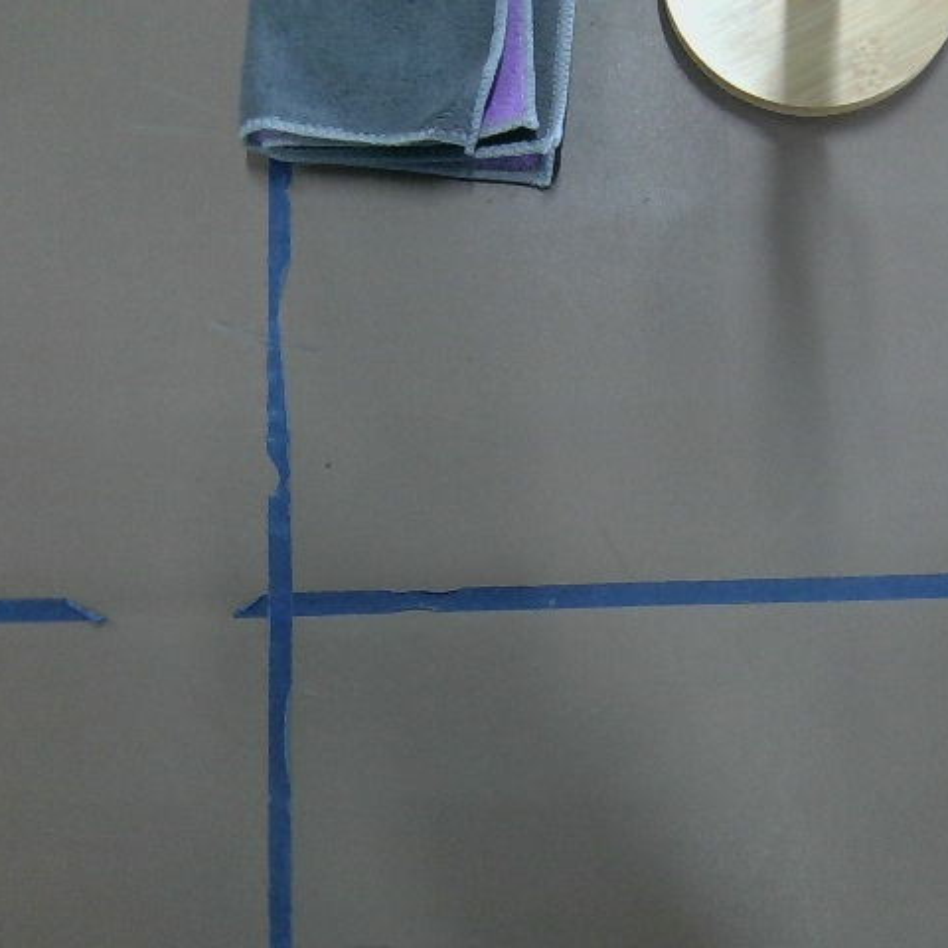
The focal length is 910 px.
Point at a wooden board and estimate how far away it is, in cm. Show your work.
Position in the image: (798, 58)
Edges: (694, 58), (933, 58)
Size in the image = 933 - 694 = 239 px
Actual size ≈ 9.8 cm
Distance from the camera = focal length * actual size / size in the image = 910 * 9.8 / 239 = 37.3 cm
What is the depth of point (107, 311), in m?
0.389
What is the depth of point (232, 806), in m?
0.377
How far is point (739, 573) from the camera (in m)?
0.378
